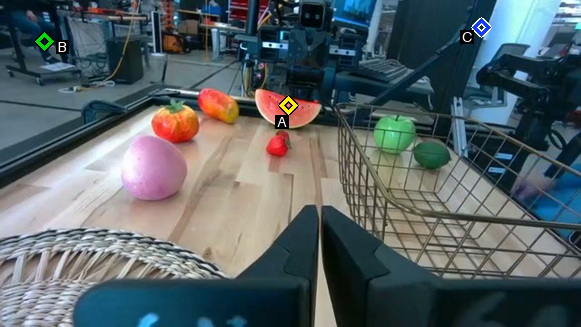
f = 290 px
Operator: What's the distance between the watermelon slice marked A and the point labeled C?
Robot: Approximately 17.2 inches
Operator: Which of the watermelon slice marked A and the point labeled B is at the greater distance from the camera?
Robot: The point labeled B
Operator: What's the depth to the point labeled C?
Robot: Approximately 23.1 inches
